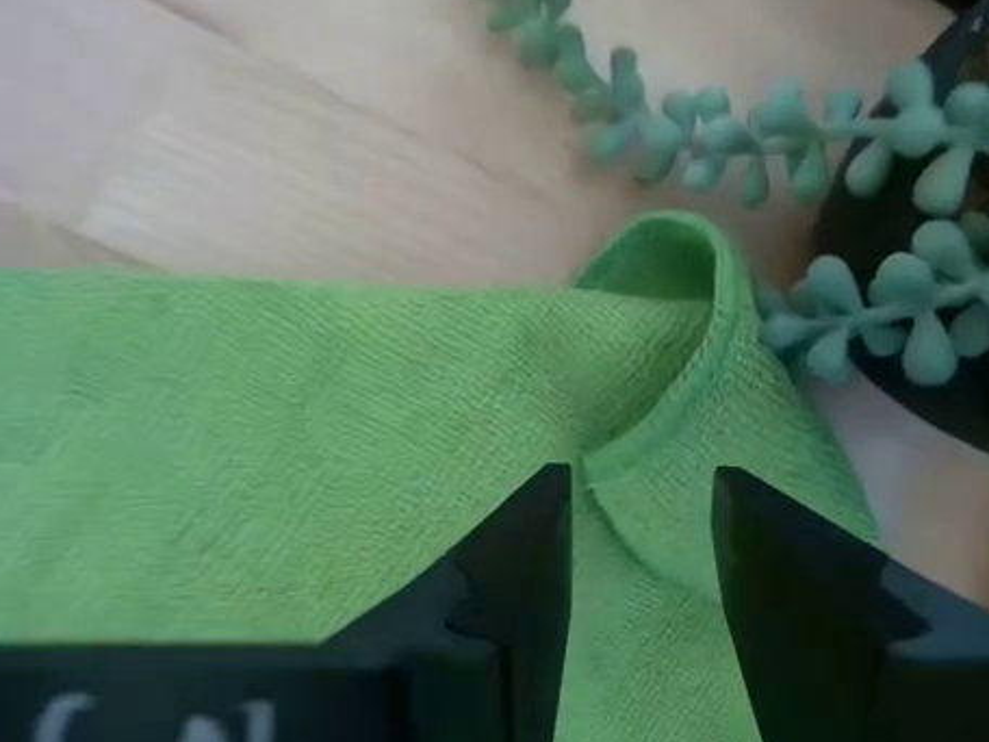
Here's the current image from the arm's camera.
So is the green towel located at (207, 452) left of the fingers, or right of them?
Left

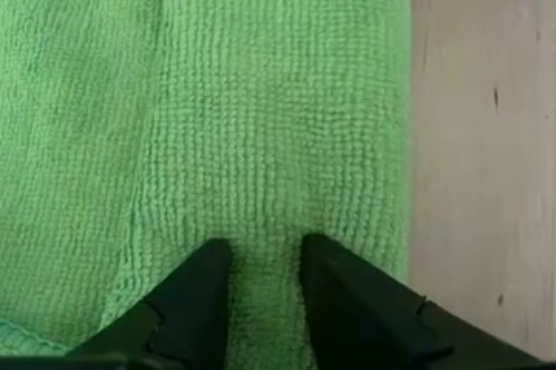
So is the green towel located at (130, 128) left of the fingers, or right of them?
Left

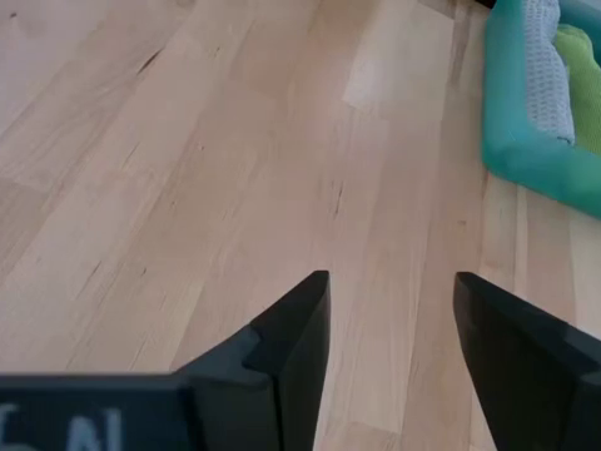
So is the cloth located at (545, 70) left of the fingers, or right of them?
Right

